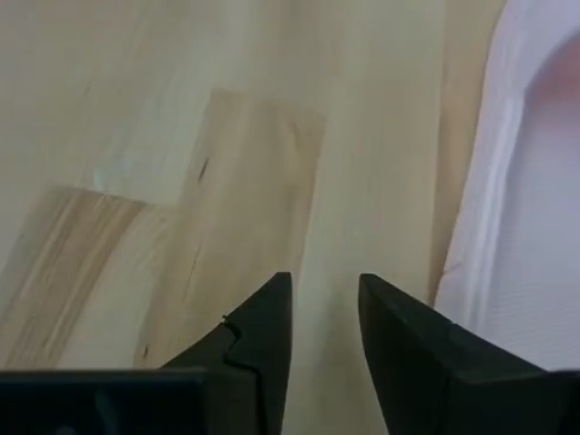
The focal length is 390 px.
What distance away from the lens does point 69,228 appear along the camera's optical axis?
0.127m

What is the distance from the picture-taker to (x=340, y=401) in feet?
0.385

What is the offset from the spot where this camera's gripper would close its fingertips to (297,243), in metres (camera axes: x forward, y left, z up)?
(0.023, 0.008, 0.011)

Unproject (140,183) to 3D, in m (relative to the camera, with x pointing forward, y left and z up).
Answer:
(0.134, 0.051, 0.012)

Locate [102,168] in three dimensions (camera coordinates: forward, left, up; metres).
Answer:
(0.134, 0.064, 0.017)

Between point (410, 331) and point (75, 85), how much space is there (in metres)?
0.141

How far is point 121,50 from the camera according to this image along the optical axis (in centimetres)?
14.9

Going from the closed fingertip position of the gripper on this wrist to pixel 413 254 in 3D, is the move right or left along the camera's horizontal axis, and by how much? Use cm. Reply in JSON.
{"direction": "right", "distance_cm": 3.3}

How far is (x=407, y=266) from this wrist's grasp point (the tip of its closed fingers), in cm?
3.9

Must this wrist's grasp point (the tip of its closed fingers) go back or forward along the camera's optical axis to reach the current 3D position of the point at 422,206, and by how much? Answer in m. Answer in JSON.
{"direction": "forward", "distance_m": 0.033}

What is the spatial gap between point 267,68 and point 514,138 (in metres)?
0.101

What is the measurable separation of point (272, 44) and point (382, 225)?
0.085 m

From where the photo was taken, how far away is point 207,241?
0.418 feet

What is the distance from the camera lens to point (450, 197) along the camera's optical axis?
0.145 meters

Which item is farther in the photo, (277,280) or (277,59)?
(277,59)

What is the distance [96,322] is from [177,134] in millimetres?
68

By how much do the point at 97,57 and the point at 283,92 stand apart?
7.1cm

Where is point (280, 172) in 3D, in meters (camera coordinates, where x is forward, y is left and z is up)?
(0.140, 0.003, 0.016)

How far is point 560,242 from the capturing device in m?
0.144

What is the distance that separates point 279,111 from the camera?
148 mm

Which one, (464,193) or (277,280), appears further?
(464,193)

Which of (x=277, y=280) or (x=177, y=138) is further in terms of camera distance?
(x=177, y=138)

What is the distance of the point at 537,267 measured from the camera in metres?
0.140

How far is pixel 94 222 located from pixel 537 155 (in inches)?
6.54

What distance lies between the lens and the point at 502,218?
0.471 ft
